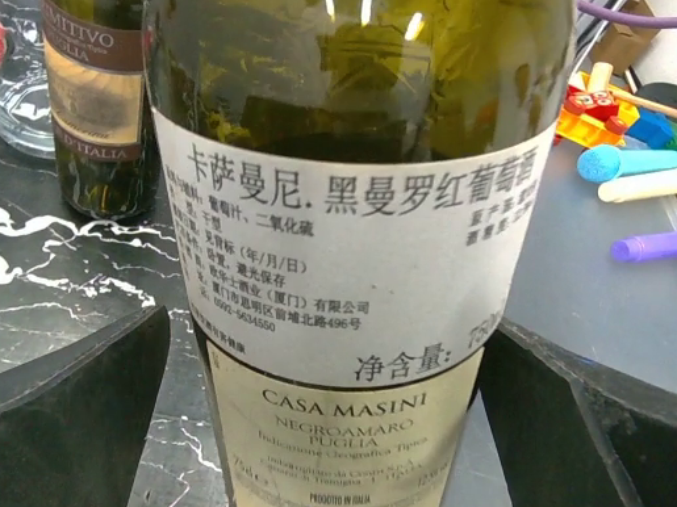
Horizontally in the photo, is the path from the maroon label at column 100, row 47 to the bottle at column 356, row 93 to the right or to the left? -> Right
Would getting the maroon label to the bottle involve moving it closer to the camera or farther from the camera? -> Closer
